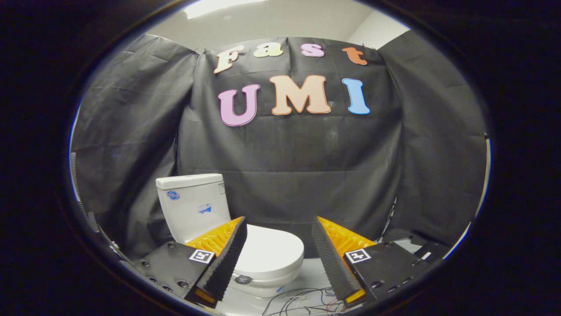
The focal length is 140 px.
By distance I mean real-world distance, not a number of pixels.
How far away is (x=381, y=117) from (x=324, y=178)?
61.4 centimetres

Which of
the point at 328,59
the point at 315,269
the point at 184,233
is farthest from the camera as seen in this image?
the point at 328,59

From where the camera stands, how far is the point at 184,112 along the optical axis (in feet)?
2.748

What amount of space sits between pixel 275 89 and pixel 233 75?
1.206 feet

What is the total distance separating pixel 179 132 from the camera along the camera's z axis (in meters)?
0.829

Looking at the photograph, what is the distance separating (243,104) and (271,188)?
0.626 metres

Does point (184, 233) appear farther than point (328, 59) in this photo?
No

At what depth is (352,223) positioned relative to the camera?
0.840m

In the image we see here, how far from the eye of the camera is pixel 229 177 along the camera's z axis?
0.866 m

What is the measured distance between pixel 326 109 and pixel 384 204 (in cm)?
85.3

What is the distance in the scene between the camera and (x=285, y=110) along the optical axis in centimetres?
78.3

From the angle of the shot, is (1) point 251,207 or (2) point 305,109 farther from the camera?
(1) point 251,207

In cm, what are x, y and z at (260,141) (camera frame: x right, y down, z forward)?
(-14.0, -15.1, 83.4)

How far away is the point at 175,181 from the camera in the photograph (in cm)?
43.4

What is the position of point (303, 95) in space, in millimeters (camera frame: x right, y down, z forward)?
(114, -461, 760)

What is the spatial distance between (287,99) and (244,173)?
57.1 centimetres

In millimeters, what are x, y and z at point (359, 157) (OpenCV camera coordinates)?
(471, -46, 806)

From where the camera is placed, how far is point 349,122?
772 millimetres

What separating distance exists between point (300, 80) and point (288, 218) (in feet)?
3.329

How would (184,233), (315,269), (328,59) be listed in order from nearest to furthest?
(184,233) < (315,269) < (328,59)

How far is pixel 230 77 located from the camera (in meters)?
0.802

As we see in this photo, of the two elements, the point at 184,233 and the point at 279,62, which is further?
the point at 279,62

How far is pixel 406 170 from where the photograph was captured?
0.757m
